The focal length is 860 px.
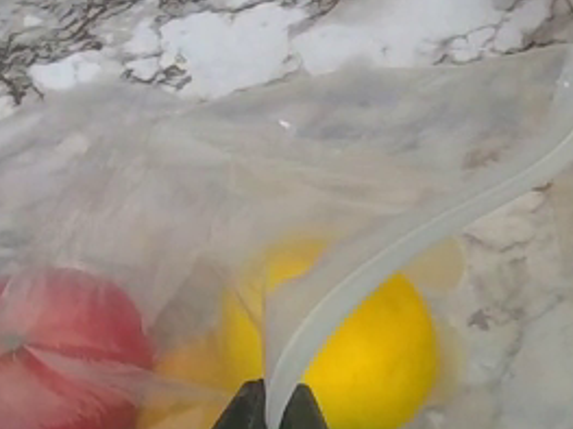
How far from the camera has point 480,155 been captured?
37.5cm

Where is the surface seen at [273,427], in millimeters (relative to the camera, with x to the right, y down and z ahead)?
(-2, 30, 117)

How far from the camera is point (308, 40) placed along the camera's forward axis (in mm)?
390

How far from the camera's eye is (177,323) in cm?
33.4

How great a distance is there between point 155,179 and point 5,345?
0.108m

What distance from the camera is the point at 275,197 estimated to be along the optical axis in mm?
366

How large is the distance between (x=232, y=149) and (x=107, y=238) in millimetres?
65

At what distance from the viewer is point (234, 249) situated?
354mm

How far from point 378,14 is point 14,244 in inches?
7.46

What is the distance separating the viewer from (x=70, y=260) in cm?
36.1

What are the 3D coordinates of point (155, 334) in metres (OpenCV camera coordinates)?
(-0.049, 0.045, 0.319)

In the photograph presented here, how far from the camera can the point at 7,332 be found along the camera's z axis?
290mm

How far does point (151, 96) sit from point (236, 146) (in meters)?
0.044

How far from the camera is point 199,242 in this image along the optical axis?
0.358 meters

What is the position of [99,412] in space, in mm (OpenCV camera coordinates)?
(-63, 67, 285)

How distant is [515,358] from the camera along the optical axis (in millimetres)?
356

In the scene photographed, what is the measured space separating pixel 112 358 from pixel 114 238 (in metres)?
0.082

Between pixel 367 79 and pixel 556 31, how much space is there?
9.1 cm
